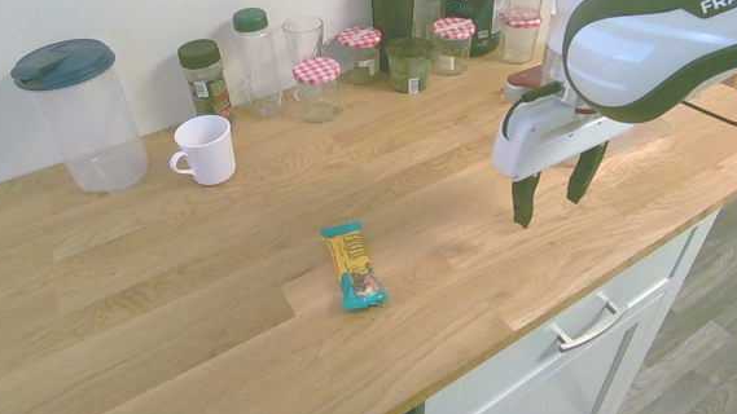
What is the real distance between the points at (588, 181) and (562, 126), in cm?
13.5
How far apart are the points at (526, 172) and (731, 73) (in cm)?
19.8
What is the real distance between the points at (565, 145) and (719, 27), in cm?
24.2
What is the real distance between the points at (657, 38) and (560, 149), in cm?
22.0
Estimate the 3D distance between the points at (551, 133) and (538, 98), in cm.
4.5
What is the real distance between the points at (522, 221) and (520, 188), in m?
0.052
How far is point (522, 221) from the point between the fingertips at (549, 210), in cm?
4.9
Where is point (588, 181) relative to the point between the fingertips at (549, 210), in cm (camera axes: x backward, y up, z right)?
1.0, 3.6, 4.3
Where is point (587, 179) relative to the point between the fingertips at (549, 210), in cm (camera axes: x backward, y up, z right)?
1.5, 3.9, 3.9
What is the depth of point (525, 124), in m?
0.491
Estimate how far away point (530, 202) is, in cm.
57.3
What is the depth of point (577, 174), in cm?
62.3
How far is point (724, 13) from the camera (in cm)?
30.1
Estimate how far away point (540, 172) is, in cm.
55.3
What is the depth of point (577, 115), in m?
0.516
